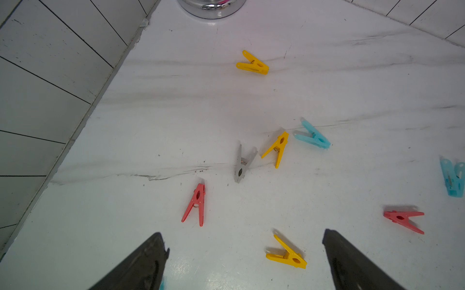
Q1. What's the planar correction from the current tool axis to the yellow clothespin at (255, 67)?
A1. It's 2.9 cm to the right and 7.4 cm up in the gripper's frame.

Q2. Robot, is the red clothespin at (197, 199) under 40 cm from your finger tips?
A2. Yep

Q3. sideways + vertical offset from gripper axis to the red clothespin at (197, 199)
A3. To center the red clothespin at (197, 199) on the tool axis, the gripper moves 6.0 cm to the left and 8.5 cm down.

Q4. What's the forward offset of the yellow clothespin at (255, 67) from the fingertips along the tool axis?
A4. Roughly 24.6 cm.

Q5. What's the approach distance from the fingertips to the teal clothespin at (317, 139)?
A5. 17.4 cm ahead.

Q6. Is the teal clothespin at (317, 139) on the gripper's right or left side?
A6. Looks like right.

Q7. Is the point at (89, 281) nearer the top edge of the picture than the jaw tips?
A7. Nope.

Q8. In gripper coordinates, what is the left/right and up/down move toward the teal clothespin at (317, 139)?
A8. The alignment correction needed for the teal clothespin at (317, 139) in the end effector's frame is 12.5 cm to the right and 2.2 cm down.

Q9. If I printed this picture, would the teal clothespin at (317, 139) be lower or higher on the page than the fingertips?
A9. In the picture, the teal clothespin at (317, 139) appears higher than the fingertips.

